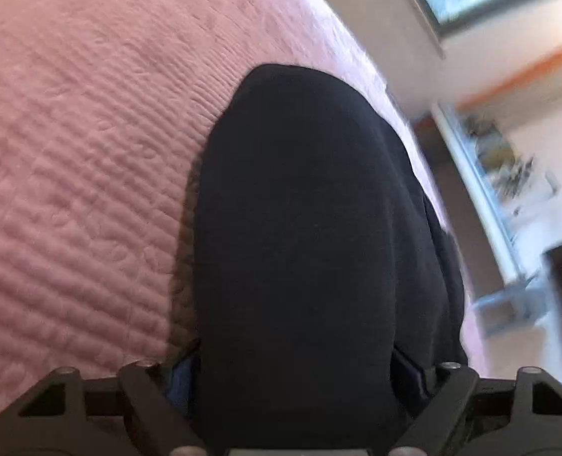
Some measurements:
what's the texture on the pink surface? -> It has rows of raised ridges, like a ribbed or quilted fabric.
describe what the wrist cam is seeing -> A dark, soft fabric item lies on a pink ridged fabric surface, with black gripper parts along the bottom edge and a blurry room at upper right.
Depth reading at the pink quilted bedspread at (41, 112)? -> 5.4 inches
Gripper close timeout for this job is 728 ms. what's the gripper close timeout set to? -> The gripper close timeout is 728 ms.
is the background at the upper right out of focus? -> Yes, the upper right background is blurry.
